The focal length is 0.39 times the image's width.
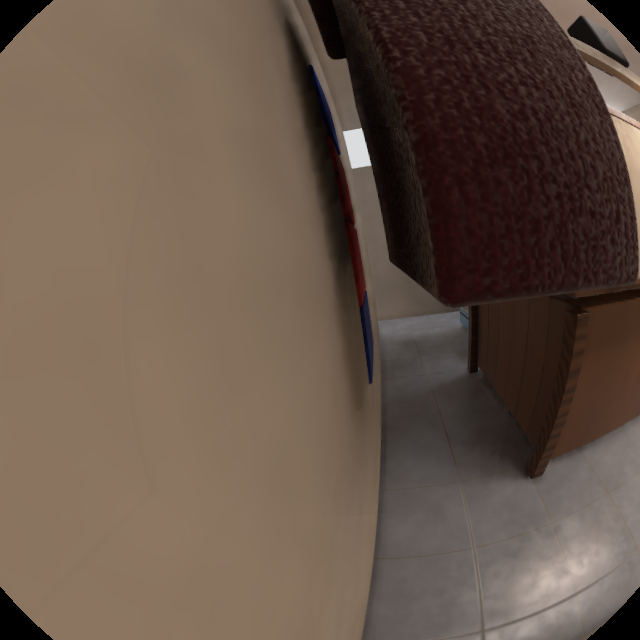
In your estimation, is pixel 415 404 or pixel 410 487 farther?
pixel 415 404

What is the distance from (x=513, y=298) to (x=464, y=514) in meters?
0.813

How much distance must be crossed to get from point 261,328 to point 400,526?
35.45 inches

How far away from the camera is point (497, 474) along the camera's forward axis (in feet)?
2.201

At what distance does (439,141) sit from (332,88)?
1912mm

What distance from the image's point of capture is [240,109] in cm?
10.3

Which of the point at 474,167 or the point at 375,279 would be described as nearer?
the point at 474,167

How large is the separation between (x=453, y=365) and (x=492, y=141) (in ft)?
5.493

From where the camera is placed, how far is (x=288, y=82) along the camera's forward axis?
0.212 m

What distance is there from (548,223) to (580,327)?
0.516 metres

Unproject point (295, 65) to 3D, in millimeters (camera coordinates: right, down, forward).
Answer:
(-42, -433, 268)

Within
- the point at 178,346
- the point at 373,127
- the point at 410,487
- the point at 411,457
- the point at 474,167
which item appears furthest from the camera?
the point at 411,457

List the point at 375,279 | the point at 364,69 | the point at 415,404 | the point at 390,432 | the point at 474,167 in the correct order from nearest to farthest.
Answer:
the point at 474,167, the point at 364,69, the point at 390,432, the point at 415,404, the point at 375,279

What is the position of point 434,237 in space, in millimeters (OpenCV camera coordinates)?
(121, -87, 237)

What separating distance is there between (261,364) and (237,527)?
72 mm

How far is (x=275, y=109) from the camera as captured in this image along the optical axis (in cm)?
16.1

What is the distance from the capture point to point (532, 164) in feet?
0.568

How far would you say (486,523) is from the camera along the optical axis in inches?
19.66

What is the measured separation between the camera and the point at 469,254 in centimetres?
22.4

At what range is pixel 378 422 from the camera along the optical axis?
97.1 centimetres

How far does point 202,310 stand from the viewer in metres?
0.076

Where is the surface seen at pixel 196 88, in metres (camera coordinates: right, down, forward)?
(-0.053, -0.099, 0.065)
